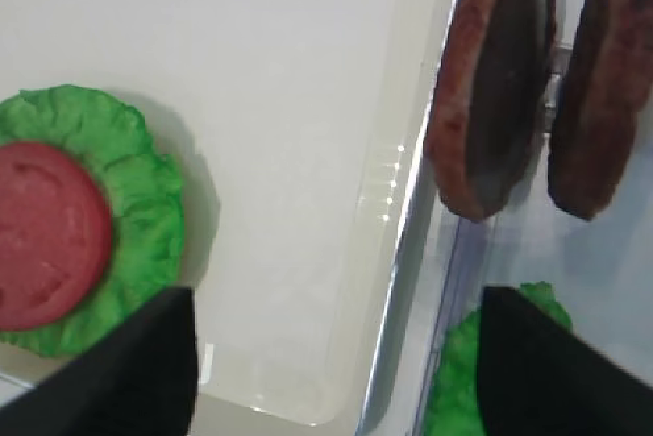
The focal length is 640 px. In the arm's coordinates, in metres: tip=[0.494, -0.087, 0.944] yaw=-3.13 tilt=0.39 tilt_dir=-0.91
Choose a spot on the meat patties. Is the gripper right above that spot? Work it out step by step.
Meat patties: pixel (600, 88)
Where the gripper would land: (422, 231)
Gap right in the image: about 0.056 m
Gap up in the image: about 0.050 m
Image right, in the arm's axes = (cos(yaw), sin(yaw)) = (cos(-3.13), sin(-3.13)) = (-1.000, -0.012)
Image up, in the arm's axes = (-sin(yaw), cos(yaw)) = (0.012, -1.000)
Move = gap right * image right + gap up * image up = 0.056 * (-1.000, -0.012) + 0.050 * (0.012, -1.000) = (-0.055, -0.051) m
New position = tip + move = (0.494, -0.087) + (-0.055, -0.051) = (0.439, -0.138) m
Distance to move = sqrt((-0.055)^2 + (-0.051)^2) = 0.075 m
Lined up (within 0.02 m)? 0.075 >= 0.02, so no
